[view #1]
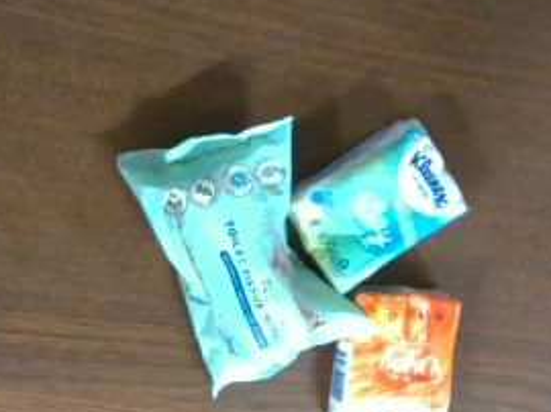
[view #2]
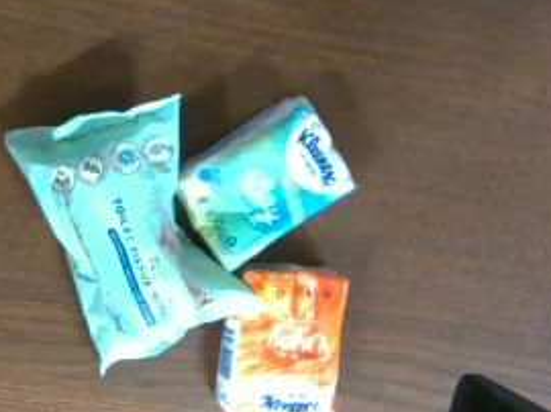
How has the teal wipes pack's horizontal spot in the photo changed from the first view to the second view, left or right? left
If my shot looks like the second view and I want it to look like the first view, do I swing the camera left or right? left
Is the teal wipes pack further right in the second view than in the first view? no
